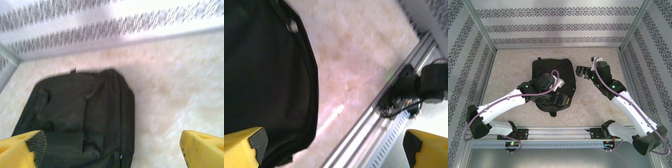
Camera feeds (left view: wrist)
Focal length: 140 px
Operator: How far do you reckon the spot at (103, 81) is from the bag seen at (80, 115)?
1: 5.5 cm
2: 1.5 cm
3: 2.9 cm
4: 10.5 cm
Robot: 4
Operator: Is the spot at (69, 126) less than 80 cm from the camera?
1: Yes
2: No
Robot: 1
Operator: Compute the depth of the bag seen at (80, 115) in camera coordinates.
1: 65.7 cm
2: 133.9 cm
3: 15.8 cm
4: 32.2 cm
Robot: 4
Operator: depth from camera for the spot at (85, 104)
1: 56.5 cm
2: 11.9 cm
3: 33.6 cm
4: 20.0 cm
Robot: 3
Operator: I want to know how far the spot at (21, 34) is from the spot at (77, 90).
1: 81.2 cm
2: 127.7 cm
3: 32.8 cm
4: 51.6 cm
Robot: 4
Operator: the depth at the spot at (103, 81)?
1: 36.2 cm
2: 10.1 cm
3: 19.1 cm
Robot: 1
Operator: What's the camera depth reading for the spot at (59, 136)?
1: 30.8 cm
2: 54.3 cm
3: 95.8 cm
4: 17.5 cm
Robot: 1
